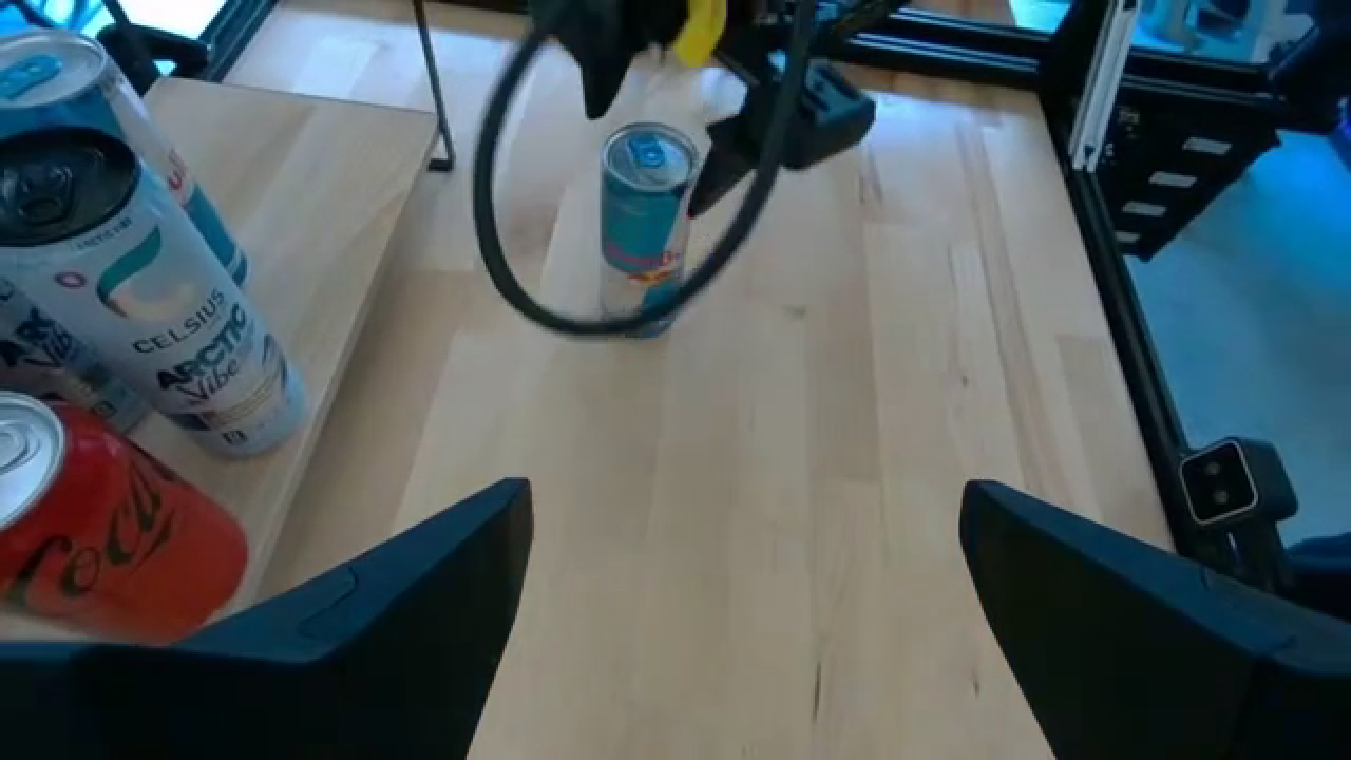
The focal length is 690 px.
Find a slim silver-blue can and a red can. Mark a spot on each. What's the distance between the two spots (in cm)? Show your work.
Slim silver-blue can: pixel (649, 157), depth ~ 35.9 cm
Red can: pixel (123, 549), depth ~ 23.5 cm
Gap in the image plane ~ 25.1 cm
Depth gap = 35.9 - 23.5 = 12.4 cm
Distance = sqrt(gap in the image plane**2 + depth gap**2) = sqrt(25.1**2 + 12.4**2) = 28.0 cm
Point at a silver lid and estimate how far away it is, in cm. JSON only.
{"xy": [30, 425], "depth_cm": 21.5}
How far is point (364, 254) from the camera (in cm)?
41.7
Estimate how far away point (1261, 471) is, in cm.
38.8
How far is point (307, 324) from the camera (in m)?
0.39
